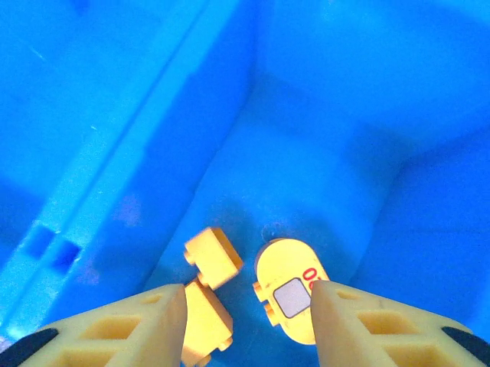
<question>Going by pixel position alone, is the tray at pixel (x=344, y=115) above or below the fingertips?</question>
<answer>above</answer>
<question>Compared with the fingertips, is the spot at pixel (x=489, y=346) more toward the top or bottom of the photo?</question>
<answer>bottom</answer>
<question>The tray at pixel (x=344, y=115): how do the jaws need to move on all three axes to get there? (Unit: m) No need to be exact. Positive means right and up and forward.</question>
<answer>[0.08, 0.02, 0.16]</answer>
